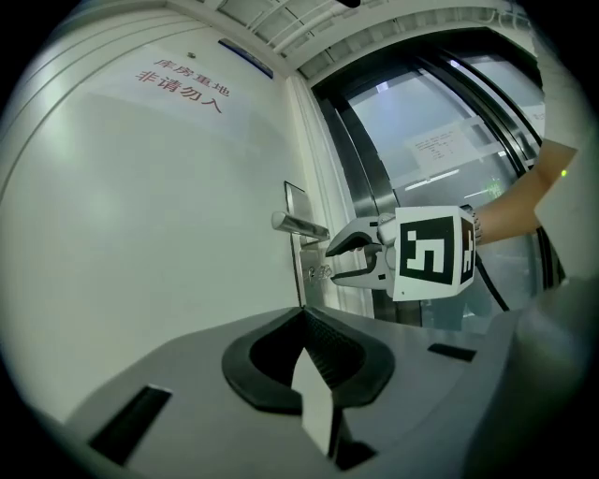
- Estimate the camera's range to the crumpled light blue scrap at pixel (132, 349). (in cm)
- The camera can't see the crumpled light blue scrap from here.
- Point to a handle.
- (298, 225)
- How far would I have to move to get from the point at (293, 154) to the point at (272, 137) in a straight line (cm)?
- It comes to 7 centimeters.
